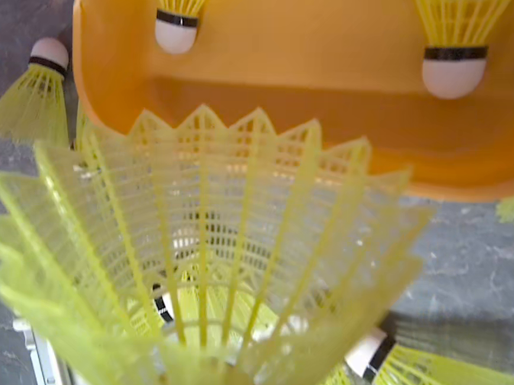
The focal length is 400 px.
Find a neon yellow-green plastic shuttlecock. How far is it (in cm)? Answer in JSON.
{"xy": [26, 116], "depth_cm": 28.1}
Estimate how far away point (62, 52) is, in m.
0.297
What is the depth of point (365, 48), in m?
0.225
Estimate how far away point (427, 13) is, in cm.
19.1
